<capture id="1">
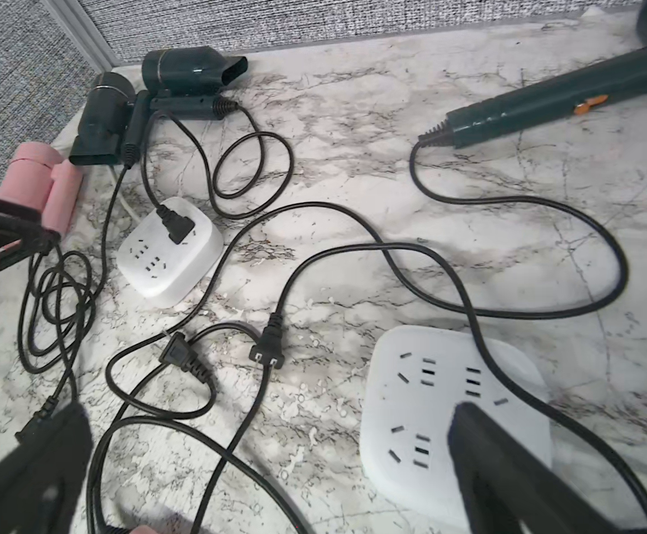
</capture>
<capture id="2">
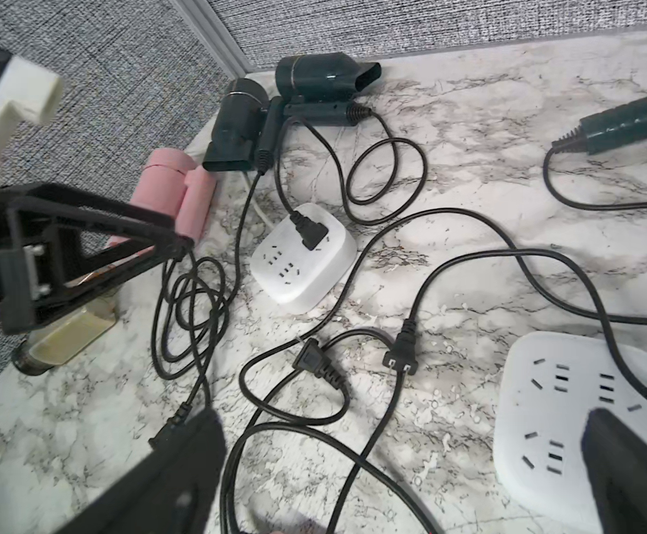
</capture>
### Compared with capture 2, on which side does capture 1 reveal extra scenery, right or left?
right

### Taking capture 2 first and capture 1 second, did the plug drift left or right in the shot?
left

